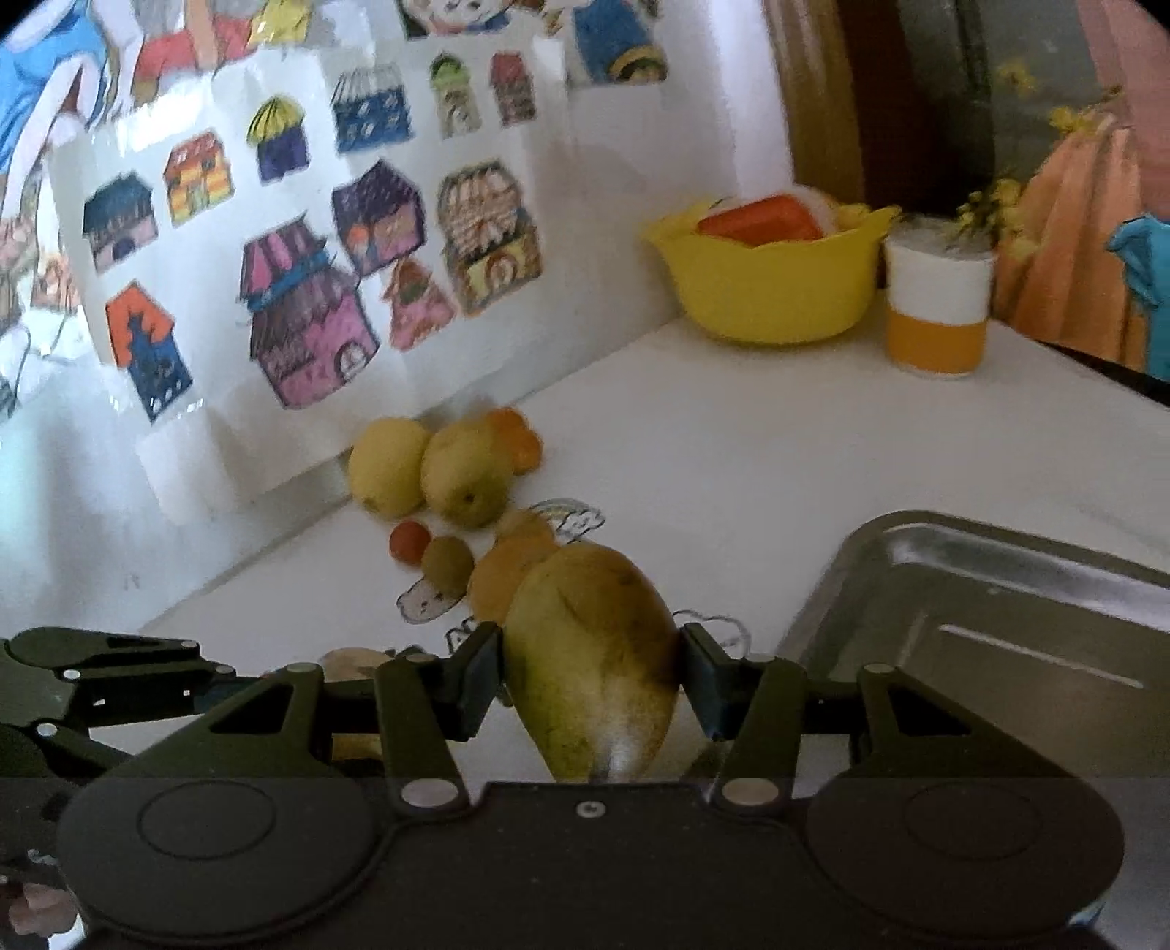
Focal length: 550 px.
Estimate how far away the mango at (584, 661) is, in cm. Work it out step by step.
Real span ≈ 4.0 cm
Edge pixels: (507, 664), (676, 659)
Span in the image = sqrt((676 - 507)^2 + (664 - 659)^2) = 169 px
Depth = focal length * real span / span in the image = 550 * 4.0 / 169 = 13.0 cm
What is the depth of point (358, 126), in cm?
25.3
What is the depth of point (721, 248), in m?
0.333
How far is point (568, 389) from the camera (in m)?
0.421
